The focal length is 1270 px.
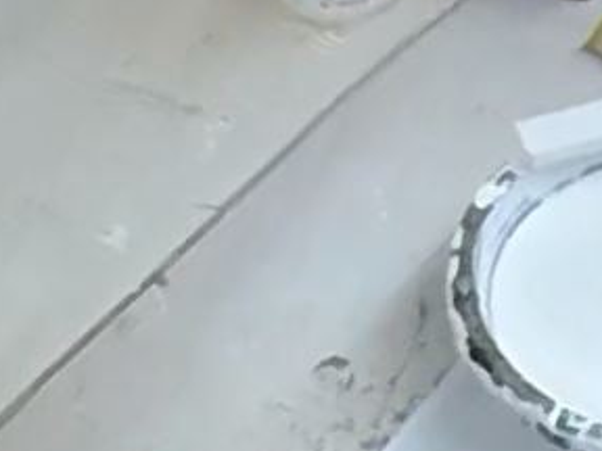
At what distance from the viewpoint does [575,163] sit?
64.3 cm

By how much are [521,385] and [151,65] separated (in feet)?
1.378

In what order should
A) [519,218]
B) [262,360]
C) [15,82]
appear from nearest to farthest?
[519,218] → [262,360] → [15,82]

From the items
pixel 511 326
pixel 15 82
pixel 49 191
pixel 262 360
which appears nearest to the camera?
pixel 511 326

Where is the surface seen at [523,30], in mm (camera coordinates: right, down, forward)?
(152, -134, 859)

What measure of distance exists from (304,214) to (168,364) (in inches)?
4.85

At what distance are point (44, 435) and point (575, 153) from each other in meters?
0.313

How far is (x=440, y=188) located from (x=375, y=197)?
1.56 inches

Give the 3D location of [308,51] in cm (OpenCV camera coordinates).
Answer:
(0.5, -11.7, 85.9)

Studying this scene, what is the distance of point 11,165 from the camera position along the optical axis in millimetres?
822

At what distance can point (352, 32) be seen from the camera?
861 mm

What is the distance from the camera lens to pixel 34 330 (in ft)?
2.372

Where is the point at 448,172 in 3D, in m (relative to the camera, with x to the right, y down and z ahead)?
(0.090, -0.032, 0.767)

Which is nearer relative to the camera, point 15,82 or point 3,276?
point 3,276

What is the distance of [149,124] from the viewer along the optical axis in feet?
2.717

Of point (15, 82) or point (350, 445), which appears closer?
point (350, 445)

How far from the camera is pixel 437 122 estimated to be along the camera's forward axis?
0.791 m

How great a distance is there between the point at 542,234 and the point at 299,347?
153mm

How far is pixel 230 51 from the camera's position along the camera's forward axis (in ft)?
2.849

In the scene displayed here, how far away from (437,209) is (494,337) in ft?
0.623

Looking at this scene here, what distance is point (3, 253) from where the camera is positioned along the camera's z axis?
0.770m

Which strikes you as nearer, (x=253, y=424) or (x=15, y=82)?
(x=253, y=424)

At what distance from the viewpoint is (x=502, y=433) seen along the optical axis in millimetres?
617
